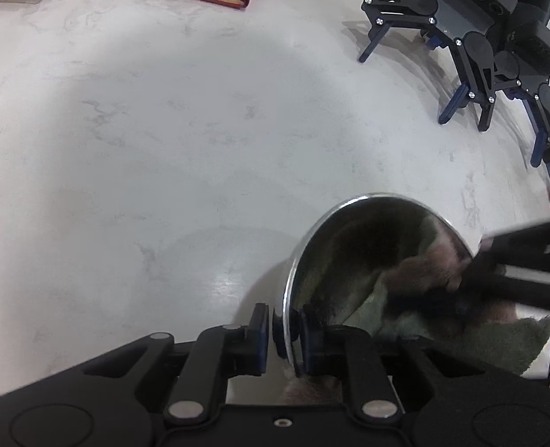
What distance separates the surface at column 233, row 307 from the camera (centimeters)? 17.8 cm
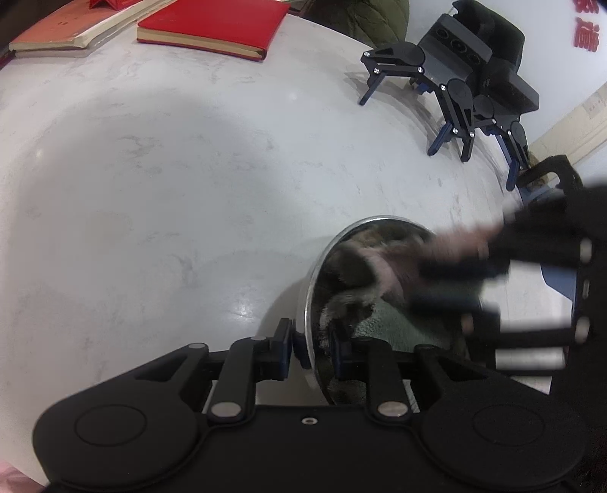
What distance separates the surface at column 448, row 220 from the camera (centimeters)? 28.8 cm
